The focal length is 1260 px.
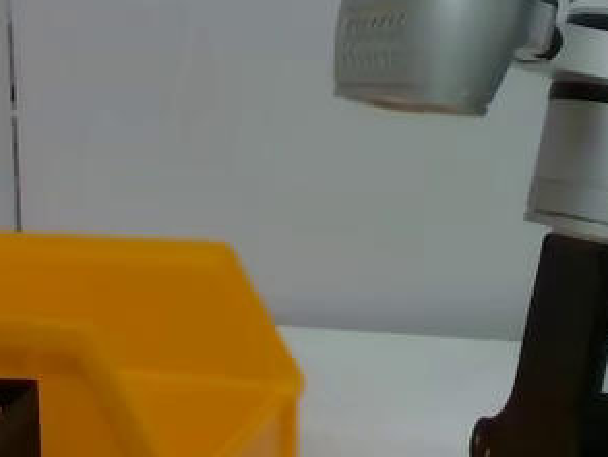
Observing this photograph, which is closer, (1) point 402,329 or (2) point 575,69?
(2) point 575,69

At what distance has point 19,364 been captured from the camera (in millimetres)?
435

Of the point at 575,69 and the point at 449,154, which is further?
the point at 449,154

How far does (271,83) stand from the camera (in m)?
0.845

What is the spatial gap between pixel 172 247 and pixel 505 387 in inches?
10.41

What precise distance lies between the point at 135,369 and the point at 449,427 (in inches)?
7.59

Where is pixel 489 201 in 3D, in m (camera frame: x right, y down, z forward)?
(0.121, -0.018, 0.828)

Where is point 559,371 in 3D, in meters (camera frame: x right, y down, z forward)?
(0.078, 0.043, 0.393)

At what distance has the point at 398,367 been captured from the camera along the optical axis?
30.47 inches

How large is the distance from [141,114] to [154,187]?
0.169ft

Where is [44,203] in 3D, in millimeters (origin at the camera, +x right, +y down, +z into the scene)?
(-186, -18, 899)

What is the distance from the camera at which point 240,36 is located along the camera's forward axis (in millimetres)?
843

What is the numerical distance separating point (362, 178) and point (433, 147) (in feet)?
0.170

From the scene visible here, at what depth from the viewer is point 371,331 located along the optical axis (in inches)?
33.31

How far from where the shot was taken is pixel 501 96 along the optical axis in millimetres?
813

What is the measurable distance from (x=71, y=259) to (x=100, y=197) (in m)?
0.334

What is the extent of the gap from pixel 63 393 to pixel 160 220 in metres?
0.453

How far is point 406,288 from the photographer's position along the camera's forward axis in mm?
852

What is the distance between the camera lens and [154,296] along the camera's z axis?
1.808ft

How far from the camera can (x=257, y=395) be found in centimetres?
54.3
